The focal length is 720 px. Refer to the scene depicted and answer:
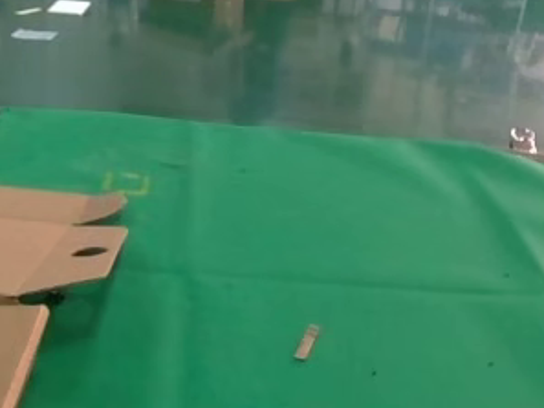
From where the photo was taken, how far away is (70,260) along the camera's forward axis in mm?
458

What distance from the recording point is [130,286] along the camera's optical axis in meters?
0.50

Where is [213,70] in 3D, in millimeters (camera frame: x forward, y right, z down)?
(3127, -260, -590)

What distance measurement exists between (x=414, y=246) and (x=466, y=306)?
0.08 meters

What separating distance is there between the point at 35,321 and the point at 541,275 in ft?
1.28

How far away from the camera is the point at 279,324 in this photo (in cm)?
49.0

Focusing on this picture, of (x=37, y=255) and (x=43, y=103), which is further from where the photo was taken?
(x=43, y=103)

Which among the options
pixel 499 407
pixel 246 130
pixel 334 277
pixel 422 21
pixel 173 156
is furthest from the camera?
pixel 422 21

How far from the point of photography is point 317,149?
0.74m

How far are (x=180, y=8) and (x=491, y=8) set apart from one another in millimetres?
1930

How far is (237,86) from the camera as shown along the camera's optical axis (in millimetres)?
3015

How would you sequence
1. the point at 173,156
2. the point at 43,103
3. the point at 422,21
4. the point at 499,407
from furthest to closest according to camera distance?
the point at 422,21, the point at 43,103, the point at 173,156, the point at 499,407

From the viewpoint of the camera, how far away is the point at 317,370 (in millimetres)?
457

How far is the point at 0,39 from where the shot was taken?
3152 mm

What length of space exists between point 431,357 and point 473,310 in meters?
0.07

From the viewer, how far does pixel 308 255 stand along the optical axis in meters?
0.57

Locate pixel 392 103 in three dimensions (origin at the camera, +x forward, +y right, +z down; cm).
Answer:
(304.5, 49.8, -42.4)

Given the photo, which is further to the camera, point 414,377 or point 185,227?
point 185,227

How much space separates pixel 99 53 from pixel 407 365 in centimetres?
290.3

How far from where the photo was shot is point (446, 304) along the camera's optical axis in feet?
1.75

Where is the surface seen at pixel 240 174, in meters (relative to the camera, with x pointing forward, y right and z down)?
(0.668, -0.030, -0.028)

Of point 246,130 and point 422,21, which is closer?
point 246,130

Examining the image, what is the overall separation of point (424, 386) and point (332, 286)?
0.343 feet
